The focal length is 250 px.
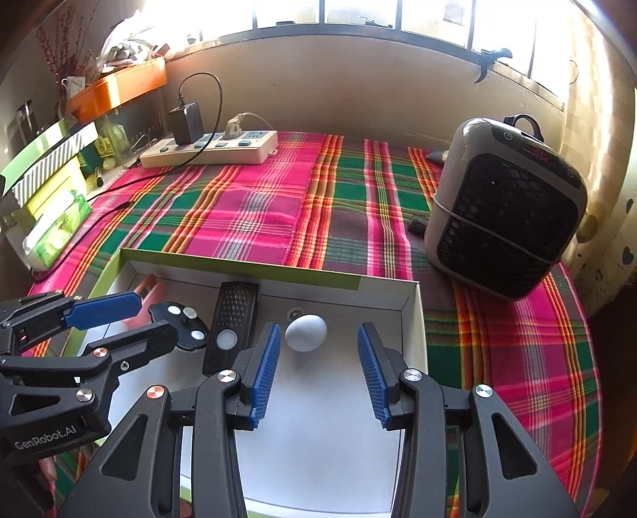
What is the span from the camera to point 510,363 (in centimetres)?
13.7

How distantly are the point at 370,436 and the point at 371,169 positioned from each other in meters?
0.300

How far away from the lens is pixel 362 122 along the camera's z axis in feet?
1.335

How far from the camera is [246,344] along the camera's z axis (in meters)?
0.130

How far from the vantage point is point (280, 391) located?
133mm

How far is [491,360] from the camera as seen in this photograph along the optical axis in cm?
14.0

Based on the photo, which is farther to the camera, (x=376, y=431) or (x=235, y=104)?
(x=235, y=104)

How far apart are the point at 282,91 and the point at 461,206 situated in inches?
16.87

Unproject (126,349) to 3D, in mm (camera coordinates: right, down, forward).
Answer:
(-88, 38, 83)

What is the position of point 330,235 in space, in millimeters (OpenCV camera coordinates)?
(12, -28, 219)

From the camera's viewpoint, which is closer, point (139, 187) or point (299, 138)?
point (139, 187)

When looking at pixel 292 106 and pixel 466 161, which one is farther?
pixel 292 106

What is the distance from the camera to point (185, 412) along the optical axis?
0.202ft

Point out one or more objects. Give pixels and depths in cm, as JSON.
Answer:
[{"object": "black perforated remote-like bar", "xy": [231, 327], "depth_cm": 13.5}, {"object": "grey heater", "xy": [506, 207], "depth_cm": 12.0}, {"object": "power strip", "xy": [207, 150], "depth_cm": 30.5}]

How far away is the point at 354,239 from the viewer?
0.710 ft

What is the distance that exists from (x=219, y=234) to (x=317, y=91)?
357 millimetres

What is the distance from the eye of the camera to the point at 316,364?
144 mm

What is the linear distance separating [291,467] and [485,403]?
0.107 meters
